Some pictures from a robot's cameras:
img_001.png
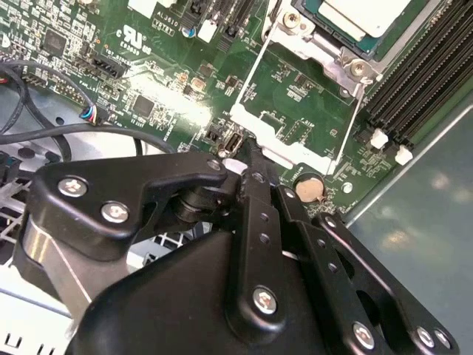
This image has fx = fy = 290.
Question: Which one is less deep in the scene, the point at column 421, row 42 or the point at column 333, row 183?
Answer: The point at column 421, row 42

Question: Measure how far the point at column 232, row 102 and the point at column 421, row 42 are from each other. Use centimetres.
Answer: 10.9 centimeters

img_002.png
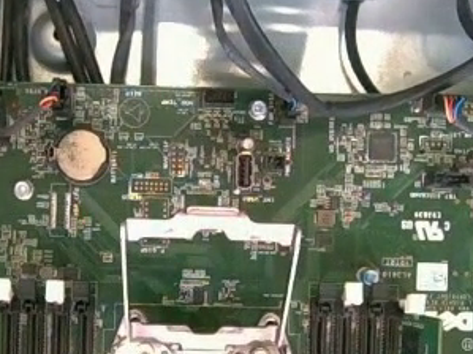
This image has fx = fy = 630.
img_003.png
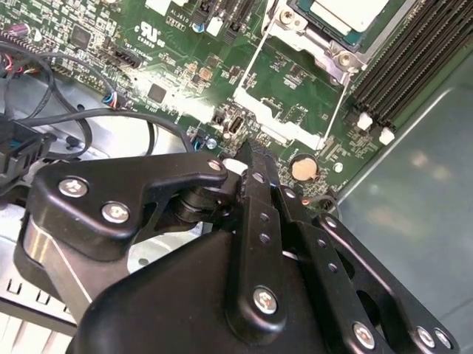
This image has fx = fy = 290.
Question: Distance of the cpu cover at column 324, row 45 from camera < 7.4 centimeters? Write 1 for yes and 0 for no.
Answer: 0

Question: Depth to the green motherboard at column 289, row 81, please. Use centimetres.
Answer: 20.0 centimeters

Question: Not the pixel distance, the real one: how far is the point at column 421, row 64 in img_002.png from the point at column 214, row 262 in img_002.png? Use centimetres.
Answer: 12.7 centimeters

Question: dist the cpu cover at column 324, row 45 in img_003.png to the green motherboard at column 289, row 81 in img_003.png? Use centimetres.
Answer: 3.1 centimeters

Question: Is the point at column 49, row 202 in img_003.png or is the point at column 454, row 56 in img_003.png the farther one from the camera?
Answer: The point at column 454, row 56 in img_003.png

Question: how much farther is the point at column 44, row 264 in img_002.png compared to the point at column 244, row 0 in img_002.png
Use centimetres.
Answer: 4.7 centimeters

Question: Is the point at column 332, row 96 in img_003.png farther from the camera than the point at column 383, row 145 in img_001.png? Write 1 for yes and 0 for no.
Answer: 1

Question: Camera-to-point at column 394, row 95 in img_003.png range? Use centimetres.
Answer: 19.9 centimeters

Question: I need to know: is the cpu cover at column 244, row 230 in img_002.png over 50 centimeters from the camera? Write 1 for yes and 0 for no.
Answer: 0

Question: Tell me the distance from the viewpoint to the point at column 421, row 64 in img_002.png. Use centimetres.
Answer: 28.7 centimeters

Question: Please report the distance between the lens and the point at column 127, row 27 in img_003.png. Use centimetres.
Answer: 18.6 centimeters

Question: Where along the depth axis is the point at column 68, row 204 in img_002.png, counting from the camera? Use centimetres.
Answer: 25.3 centimeters

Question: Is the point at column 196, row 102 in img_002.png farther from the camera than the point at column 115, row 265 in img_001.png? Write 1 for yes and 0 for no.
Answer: 1

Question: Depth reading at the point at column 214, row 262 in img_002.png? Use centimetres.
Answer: 25.5 centimeters

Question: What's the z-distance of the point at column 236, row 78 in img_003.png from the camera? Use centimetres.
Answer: 20.0 centimeters

